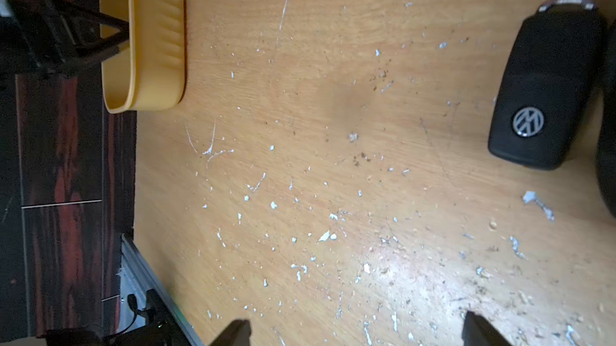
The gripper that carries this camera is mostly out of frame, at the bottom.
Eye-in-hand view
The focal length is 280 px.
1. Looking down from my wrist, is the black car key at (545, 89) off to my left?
no
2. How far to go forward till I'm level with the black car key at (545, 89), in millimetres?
about 61 millimetres
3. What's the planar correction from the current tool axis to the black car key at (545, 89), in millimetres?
right 82 millimetres and up 63 millimetres
